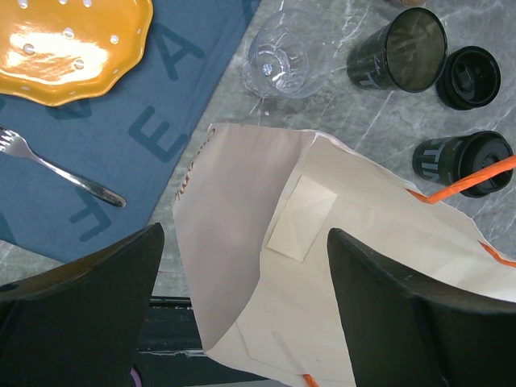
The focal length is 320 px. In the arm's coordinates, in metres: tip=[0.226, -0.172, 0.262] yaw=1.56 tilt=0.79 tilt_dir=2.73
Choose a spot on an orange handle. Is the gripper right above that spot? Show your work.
Orange handle: pixel (472, 179)
Where the gripper would land: (205, 199)
Offset right in the picture ~ 0.094 m
Offset up in the picture ~ 0.028 m
Picture right, in the arm's axes = (cos(yaw), sin(yaw)) = (cos(1.56), sin(1.56)) = (0.011, 1.000)
Picture up, in the arm's axes = (-sin(yaw), cos(yaw)) = (-1.000, 0.011)
Move = offset right * picture right + offset up * picture up = 0.094 * (0.011, 1.000) + 0.028 * (-1.000, 0.011) = (-0.027, 0.094) m
New position = tip + move = (0.226, -0.172) + (-0.027, 0.094) = (0.199, -0.078) m
Distance to move = sqrt((-0.027)**2 + 0.094**2) = 0.098 m
Lined up (within 0.02 m)? 0.098 >= 0.02, so no
